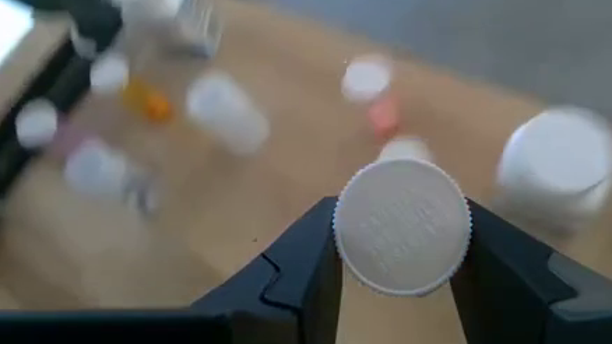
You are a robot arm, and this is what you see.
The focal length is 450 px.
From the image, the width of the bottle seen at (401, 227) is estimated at 2.6 cm.
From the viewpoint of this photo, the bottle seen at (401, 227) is 8.6 cm away.
